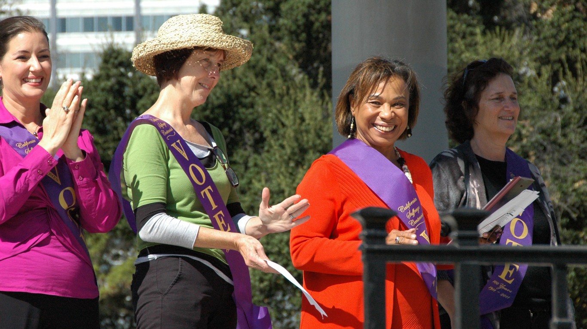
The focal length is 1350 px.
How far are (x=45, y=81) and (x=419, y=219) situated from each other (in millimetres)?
1647

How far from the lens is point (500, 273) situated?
5.93m

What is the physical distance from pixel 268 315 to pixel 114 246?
13.8m

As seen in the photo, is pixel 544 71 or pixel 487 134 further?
pixel 544 71

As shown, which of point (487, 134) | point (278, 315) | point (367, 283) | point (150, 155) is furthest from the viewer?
point (278, 315)

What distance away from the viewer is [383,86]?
5613 mm

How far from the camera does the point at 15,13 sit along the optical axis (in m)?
23.0

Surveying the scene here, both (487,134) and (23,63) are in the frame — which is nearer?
(23,63)

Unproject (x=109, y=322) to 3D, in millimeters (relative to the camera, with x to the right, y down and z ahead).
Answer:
(-2548, 2188, 18641)

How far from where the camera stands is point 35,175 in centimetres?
496

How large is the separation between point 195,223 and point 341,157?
27.2 inches

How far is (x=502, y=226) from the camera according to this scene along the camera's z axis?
593cm

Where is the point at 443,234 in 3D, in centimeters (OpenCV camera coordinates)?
(68, 32, 616)

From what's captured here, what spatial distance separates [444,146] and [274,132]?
10.3m

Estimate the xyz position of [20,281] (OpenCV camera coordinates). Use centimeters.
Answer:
(-101, 43, 498)

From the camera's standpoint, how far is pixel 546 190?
263 inches

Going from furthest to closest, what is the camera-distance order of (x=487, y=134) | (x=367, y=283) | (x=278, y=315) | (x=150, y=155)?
1. (x=278, y=315)
2. (x=487, y=134)
3. (x=150, y=155)
4. (x=367, y=283)

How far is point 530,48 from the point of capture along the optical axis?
62.1 ft

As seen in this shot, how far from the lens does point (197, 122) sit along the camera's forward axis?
5.88m

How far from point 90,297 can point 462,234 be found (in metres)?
2.45

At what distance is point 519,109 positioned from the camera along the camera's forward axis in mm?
6770

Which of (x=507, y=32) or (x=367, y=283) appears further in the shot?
(x=507, y=32)

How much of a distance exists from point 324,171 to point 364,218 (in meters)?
2.17
